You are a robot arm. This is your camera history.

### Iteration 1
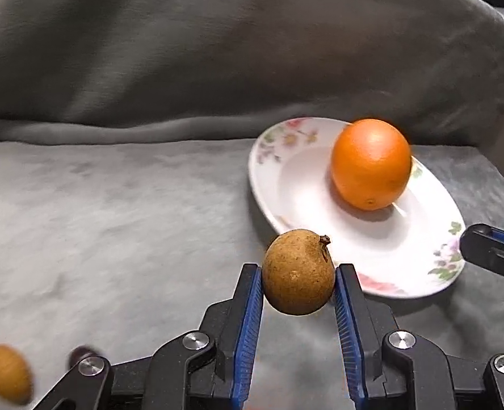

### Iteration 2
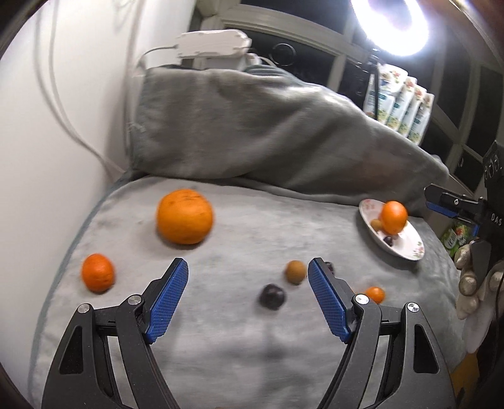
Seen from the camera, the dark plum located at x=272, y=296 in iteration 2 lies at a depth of 7.1 in.
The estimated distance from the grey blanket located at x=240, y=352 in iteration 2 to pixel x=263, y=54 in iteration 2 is 68.9 in.
